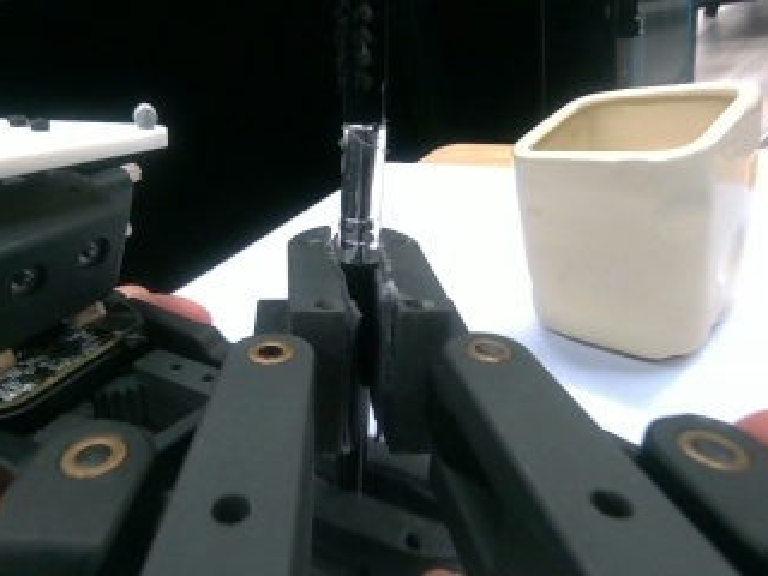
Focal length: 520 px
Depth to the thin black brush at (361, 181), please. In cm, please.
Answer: Depth: 9.2 cm.
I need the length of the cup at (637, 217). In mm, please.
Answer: Best guess, 131 mm.
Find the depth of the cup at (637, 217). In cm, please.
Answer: Depth: 21.0 cm.
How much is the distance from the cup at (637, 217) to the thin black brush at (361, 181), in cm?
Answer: ~17.1 cm
